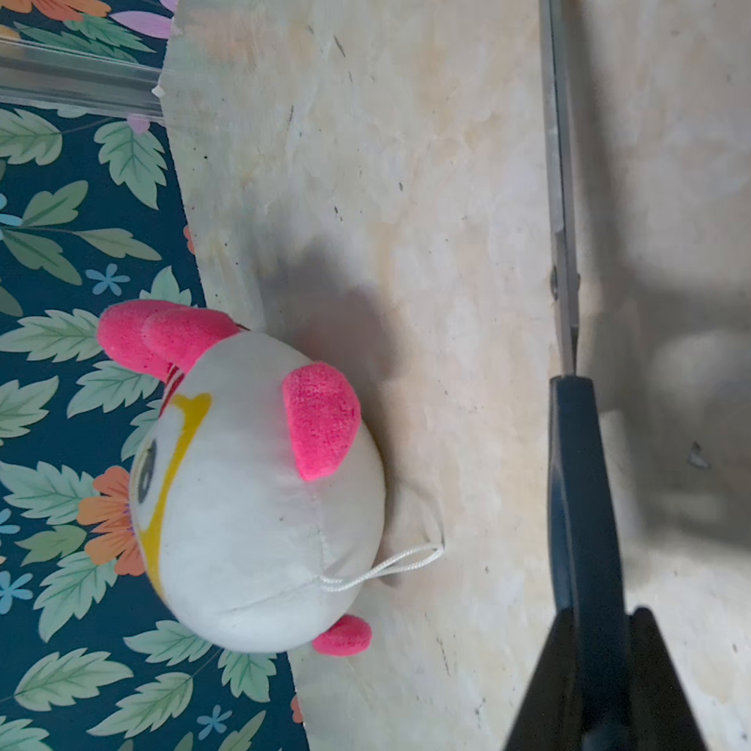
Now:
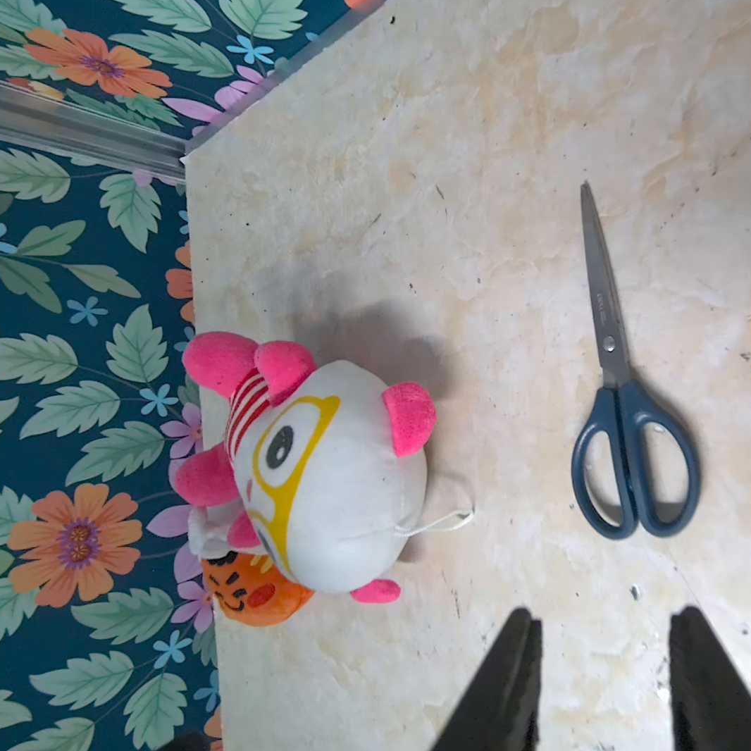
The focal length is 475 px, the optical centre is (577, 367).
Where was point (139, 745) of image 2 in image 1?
[237, 693]
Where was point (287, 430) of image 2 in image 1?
[153, 446]
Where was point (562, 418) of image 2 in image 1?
[532, 420]
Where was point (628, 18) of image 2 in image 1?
out of view
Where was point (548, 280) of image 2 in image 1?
[487, 166]
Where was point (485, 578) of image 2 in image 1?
[468, 637]
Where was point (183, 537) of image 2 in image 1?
hidden
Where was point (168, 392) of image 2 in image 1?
hidden
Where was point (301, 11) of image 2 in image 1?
out of view
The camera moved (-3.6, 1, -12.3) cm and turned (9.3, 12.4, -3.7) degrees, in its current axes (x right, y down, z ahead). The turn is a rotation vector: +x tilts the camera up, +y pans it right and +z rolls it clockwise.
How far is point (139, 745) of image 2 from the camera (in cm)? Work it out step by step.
Match in image 1: (237, 693)
Lens distortion: small, but non-square pixels can throw off triangulation
Depth by eye ≈ 49.3 cm
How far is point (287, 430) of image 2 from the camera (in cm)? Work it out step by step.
Match in image 1: (153, 446)
Lens distortion: small
With the camera's turn undone = (153, 446) rotated by (-9.3, -12.4, 3.7) degrees = (-118, 522)
Shift in x = -118 − 287 = -405 px
Pixels from centre = -118 − 577 = -695 px
Depth = (focal length × move right − pixels from centre × move ahead) ÷ shift = (475 × (-3.6) − (-695) × (-12.3)) ÷ (-405) = (-1710 − 8548.5) ÷ (-405) = -10258.5 ÷ (-405) = 25.3 cm
